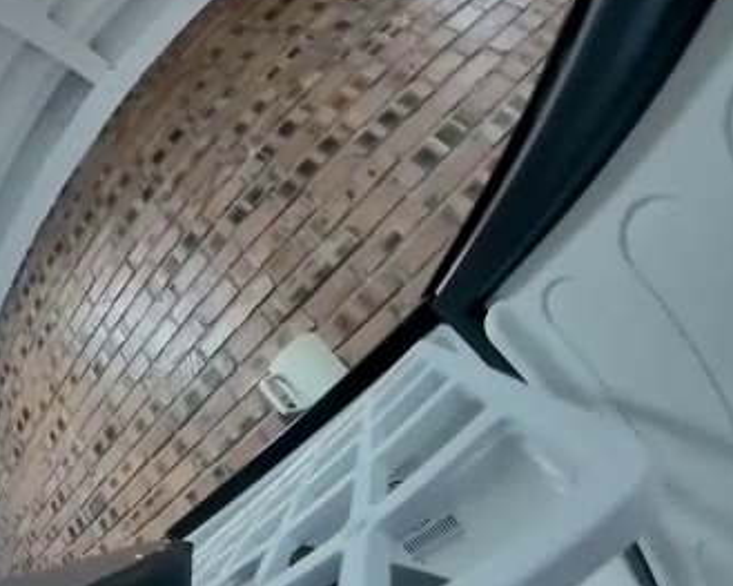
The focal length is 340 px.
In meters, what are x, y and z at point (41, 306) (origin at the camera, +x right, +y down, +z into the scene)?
(-1.117, -0.026, 0.834)

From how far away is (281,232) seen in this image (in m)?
0.745

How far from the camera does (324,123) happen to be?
798 millimetres

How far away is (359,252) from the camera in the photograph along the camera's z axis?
0.709 meters

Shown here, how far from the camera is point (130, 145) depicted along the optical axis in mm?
906

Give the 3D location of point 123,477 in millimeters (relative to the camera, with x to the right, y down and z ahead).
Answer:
(-639, 489, 648)

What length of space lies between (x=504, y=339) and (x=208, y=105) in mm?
1010

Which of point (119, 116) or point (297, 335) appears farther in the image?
point (119, 116)

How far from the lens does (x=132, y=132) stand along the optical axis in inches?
36.22

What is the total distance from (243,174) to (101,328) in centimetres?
59.6

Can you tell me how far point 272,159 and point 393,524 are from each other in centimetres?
84.4

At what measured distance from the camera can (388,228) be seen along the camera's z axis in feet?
2.340

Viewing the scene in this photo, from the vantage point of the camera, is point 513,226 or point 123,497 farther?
point 123,497

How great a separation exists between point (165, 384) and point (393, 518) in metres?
0.810

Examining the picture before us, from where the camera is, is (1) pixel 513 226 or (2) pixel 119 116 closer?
(1) pixel 513 226

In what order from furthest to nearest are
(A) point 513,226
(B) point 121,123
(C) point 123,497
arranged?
(B) point 121,123
(C) point 123,497
(A) point 513,226

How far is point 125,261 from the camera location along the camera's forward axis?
2.634 feet

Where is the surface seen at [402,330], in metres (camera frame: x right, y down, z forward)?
(0.031, 0.032, 0.299)

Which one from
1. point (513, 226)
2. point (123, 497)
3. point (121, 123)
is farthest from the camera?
point (121, 123)

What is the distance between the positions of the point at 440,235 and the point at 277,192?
363 mm

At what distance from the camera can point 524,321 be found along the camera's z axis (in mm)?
204

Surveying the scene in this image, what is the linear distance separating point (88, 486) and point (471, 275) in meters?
1.132

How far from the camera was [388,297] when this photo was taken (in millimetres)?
681
